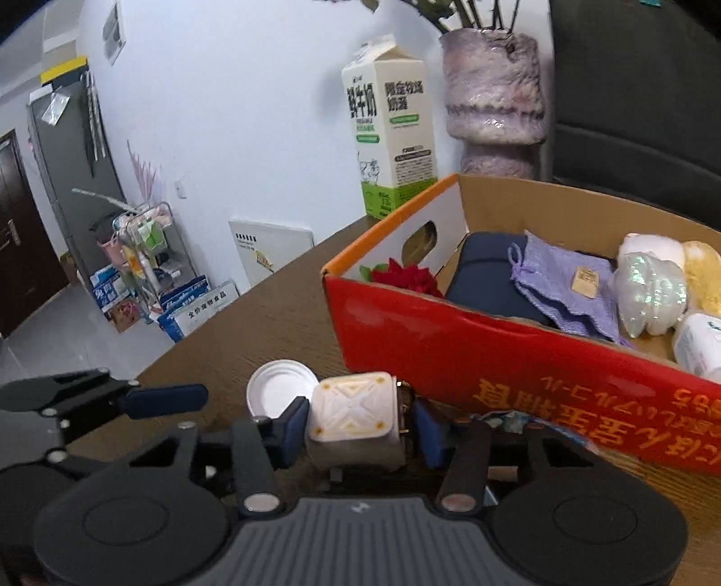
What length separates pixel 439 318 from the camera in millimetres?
141

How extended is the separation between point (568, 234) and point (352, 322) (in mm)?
248

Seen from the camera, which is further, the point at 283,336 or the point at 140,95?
the point at 140,95

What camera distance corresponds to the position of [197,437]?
0.256ft

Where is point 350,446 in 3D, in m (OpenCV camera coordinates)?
(-0.005, 0.047, 0.124)

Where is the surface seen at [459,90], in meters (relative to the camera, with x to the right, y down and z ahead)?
(0.113, -0.274, 0.309)

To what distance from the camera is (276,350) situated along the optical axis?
242 mm

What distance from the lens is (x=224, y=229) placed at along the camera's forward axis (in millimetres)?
1102

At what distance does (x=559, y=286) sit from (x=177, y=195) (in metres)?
1.478

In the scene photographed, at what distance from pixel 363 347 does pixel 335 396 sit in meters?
0.053

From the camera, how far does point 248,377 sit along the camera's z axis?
0.223 m

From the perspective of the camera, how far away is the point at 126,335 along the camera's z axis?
174.7 cm

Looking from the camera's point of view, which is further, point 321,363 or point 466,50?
point 466,50

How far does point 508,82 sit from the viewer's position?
0.271 meters

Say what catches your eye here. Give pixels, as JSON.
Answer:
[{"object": "lilac knit pouch", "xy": [563, 284]}]

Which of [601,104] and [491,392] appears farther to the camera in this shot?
[601,104]

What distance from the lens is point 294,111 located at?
0.624 m

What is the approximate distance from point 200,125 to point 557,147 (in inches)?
40.47
